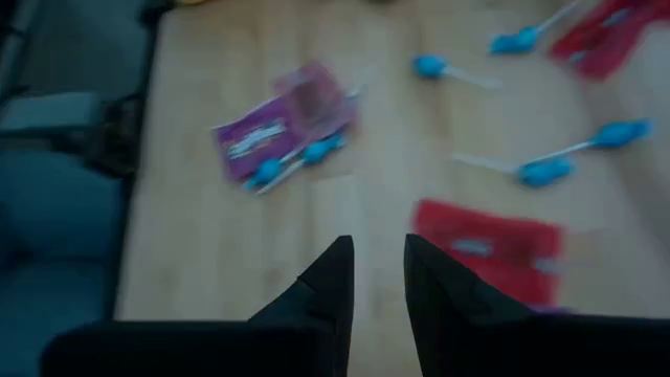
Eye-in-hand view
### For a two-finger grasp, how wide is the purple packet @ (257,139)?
8 cm

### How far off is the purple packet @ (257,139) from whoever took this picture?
34 cm

